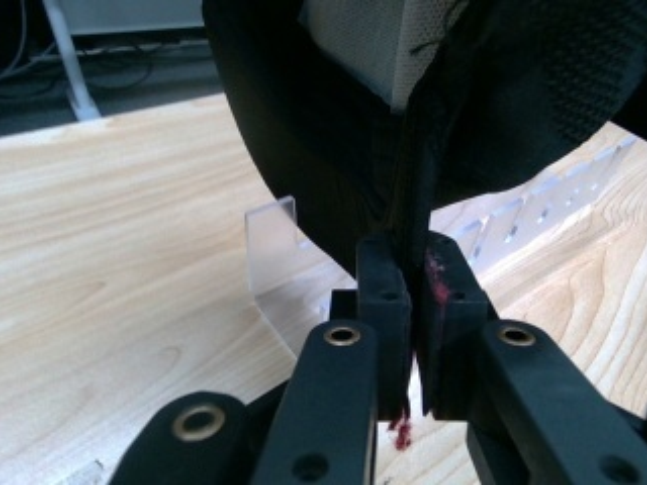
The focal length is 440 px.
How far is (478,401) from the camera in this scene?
76mm

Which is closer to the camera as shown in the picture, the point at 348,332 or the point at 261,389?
the point at 348,332

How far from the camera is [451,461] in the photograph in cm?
20.6

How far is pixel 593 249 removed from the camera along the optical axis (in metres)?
0.320

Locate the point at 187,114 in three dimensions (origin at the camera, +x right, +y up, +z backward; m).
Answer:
(-0.120, 0.113, -0.398)

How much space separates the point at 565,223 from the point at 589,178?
43 millimetres

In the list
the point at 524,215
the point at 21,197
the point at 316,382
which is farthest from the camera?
the point at 21,197

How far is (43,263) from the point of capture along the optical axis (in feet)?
0.886

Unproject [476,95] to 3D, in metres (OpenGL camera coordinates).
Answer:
(0.027, 0.026, -0.076)

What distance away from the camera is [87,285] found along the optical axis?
26.1 cm

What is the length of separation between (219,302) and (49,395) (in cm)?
9.0

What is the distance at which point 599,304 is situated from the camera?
282 millimetres

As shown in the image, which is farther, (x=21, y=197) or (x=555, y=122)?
(x=21, y=197)

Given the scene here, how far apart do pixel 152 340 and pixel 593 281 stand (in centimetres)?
28.9

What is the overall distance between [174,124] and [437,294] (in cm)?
35.6

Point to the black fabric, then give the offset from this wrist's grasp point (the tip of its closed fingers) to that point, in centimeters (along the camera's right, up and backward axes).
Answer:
(417, 142), offset (-0.1, 2.7, 3.0)

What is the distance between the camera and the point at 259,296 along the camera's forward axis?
26.4cm

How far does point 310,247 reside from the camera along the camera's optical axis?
261 millimetres

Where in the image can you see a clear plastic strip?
[280, 251]
